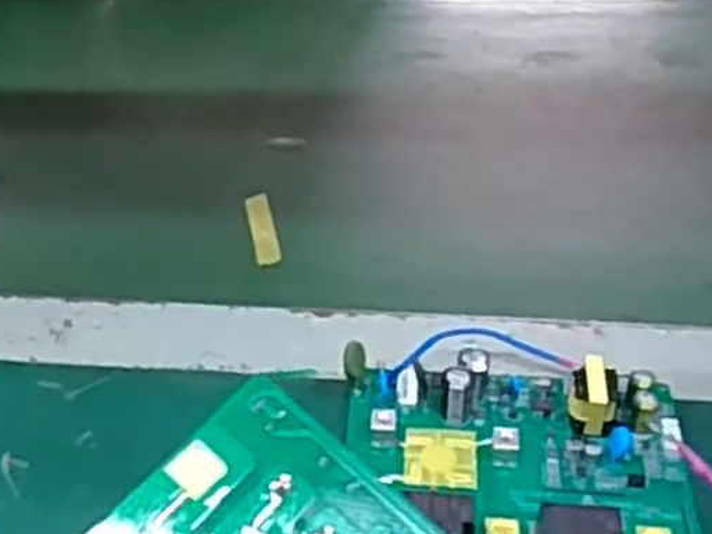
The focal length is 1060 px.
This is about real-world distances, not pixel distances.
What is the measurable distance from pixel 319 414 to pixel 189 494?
17.3 cm

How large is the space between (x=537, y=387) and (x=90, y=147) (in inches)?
12.74

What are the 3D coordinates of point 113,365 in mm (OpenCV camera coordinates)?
(-112, 45, 477)

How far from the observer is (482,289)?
1.857 feet

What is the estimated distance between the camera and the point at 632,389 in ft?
1.434

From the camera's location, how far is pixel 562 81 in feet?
2.262

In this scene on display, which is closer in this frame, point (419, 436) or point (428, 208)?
point (419, 436)

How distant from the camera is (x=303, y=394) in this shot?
0.458 metres

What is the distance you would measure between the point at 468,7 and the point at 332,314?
33.6cm

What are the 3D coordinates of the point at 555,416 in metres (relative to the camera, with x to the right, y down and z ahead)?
(0.080, 0.061, 0.443)

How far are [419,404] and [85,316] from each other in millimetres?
171

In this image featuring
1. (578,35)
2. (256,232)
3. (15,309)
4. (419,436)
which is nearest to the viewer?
(419,436)

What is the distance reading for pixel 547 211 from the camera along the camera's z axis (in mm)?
604

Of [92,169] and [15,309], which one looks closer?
[15,309]

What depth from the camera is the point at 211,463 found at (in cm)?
28.0

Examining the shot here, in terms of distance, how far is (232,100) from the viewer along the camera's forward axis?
26.56 inches

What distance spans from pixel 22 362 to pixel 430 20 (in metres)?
0.397

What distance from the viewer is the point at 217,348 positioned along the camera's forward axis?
0.482 metres

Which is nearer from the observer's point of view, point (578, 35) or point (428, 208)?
point (428, 208)

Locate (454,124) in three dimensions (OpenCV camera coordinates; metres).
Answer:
(0.058, -0.086, 0.653)

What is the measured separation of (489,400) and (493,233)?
16.5cm

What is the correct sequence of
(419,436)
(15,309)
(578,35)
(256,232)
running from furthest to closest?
(578,35)
(256,232)
(15,309)
(419,436)

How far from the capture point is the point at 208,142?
637 millimetres
